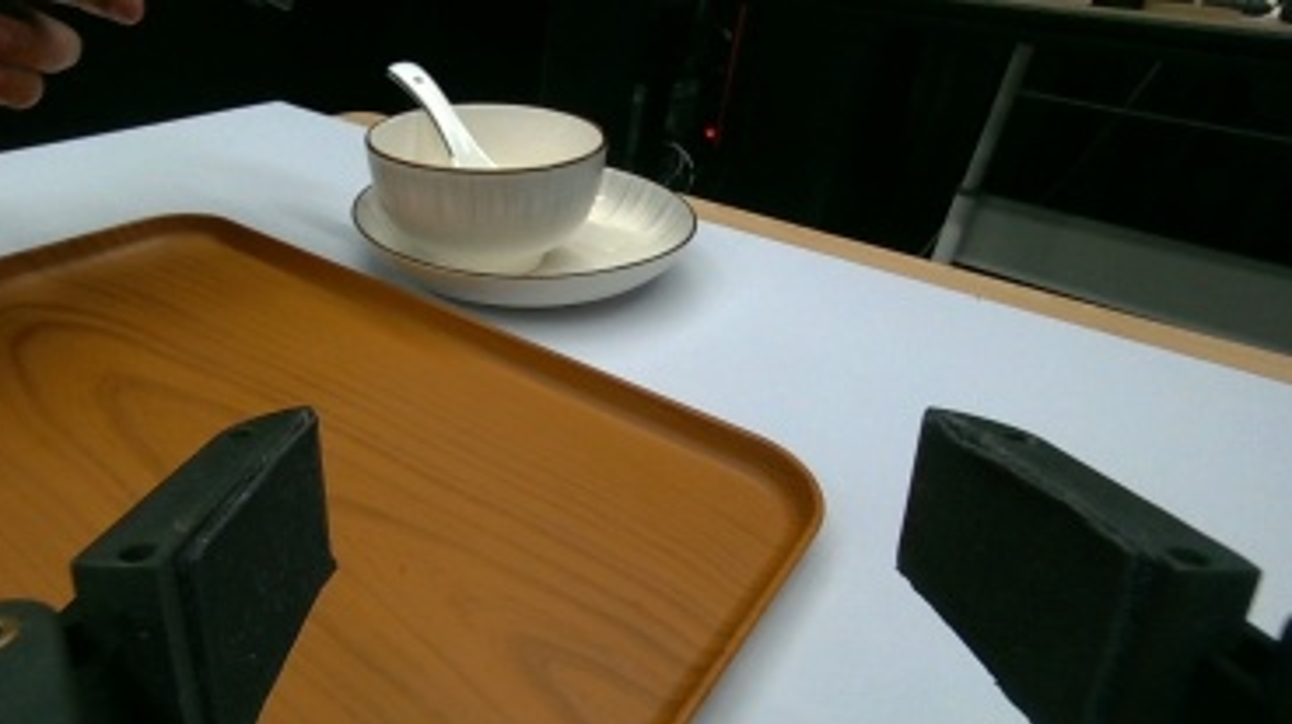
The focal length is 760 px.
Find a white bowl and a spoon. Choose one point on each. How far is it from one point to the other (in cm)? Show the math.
White bowl: pixel (484, 218), depth ~ 33.4 cm
Spoon: pixel (418, 85), depth ~ 39.8 cm
Difference in the image plane ~ 9.6 cm
Depth difference = 39.8 - 33.4 = 6.4 cm
Distance = sqrt(difference in the image plane**2 + depth difference**2) = sqrt(9.6**2 + 6.4**2) = 11.5 cm
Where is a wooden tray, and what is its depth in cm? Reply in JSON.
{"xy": [572, 529], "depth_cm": 24.0}
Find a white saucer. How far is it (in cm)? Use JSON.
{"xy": [635, 236], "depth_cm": 42.3}
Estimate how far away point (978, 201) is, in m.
1.508
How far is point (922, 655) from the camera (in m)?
0.210
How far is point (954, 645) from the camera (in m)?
0.214
